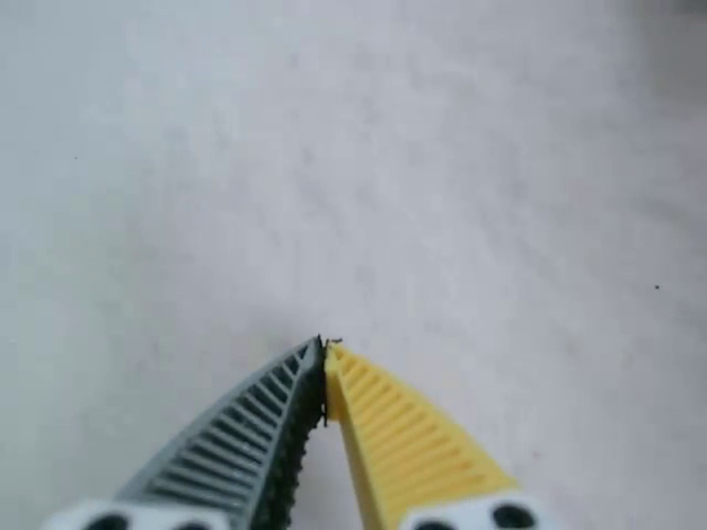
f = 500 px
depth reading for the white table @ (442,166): 183 mm.
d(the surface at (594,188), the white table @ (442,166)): 52 mm.
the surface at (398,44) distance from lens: 202 mm.
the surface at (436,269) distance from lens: 173 mm.
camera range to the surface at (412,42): 201 mm.
